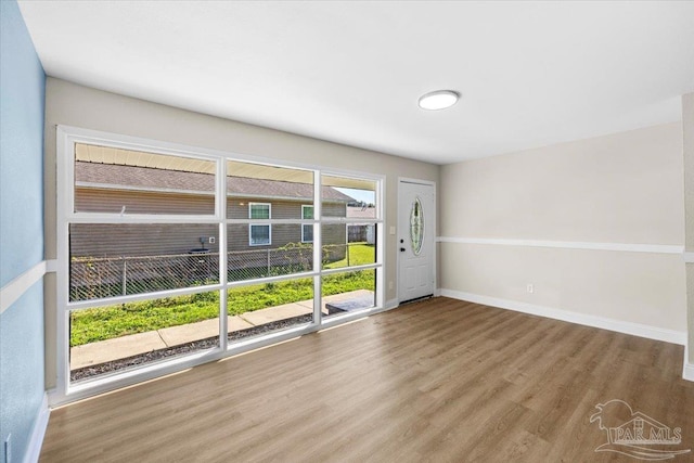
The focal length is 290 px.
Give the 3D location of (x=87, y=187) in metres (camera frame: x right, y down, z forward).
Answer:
(-2.17, -0.37, 2.44)

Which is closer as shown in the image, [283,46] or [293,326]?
[283,46]

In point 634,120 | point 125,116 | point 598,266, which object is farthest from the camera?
point 598,266

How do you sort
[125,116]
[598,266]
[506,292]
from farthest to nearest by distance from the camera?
[506,292] → [598,266] → [125,116]

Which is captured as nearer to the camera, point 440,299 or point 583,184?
point 583,184

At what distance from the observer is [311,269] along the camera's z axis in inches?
154

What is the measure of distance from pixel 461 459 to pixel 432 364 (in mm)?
1165

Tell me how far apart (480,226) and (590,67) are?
126 inches

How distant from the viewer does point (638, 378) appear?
259 centimetres

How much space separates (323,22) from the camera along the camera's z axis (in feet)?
5.44

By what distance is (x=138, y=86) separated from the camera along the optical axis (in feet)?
7.82

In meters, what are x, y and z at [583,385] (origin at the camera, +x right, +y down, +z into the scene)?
(2.02, 1.31, 2.49)

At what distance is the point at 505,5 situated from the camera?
153 cm

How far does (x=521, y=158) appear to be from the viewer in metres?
4.58

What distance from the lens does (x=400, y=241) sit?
497 cm

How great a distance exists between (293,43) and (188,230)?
2044 millimetres

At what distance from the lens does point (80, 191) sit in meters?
2.41

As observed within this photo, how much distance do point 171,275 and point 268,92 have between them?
6.44 ft

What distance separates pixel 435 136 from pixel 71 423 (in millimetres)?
4380

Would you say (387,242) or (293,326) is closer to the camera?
(293,326)

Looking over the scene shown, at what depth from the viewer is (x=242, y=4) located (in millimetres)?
1530

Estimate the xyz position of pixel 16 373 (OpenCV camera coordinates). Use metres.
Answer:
(-1.68, 0.72, 1.49)

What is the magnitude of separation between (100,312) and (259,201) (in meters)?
1.80
